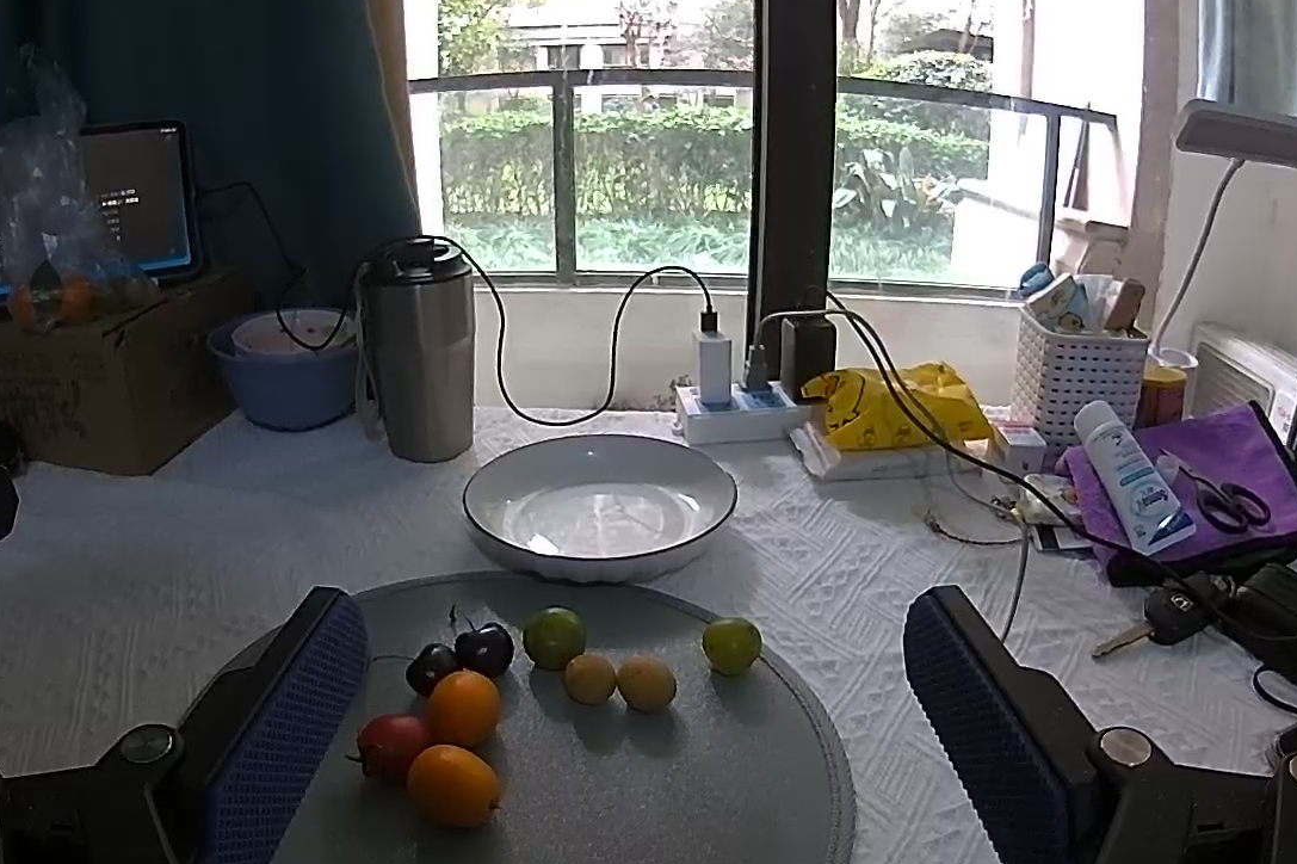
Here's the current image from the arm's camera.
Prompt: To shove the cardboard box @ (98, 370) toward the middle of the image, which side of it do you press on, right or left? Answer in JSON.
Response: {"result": "left"}

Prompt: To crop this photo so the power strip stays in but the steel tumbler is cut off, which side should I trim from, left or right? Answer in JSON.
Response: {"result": "left"}

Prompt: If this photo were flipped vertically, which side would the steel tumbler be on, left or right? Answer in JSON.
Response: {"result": "left"}

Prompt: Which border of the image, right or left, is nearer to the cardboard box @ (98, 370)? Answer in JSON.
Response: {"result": "left"}

